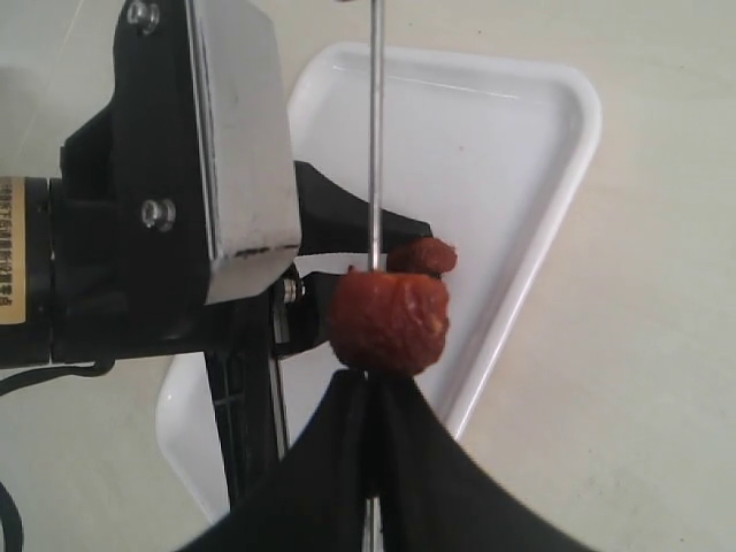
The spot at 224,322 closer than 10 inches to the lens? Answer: yes
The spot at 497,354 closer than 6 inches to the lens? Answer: no
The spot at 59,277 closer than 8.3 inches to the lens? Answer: yes
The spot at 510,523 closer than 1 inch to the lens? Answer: no
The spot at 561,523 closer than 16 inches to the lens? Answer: yes
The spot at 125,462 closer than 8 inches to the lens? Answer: no
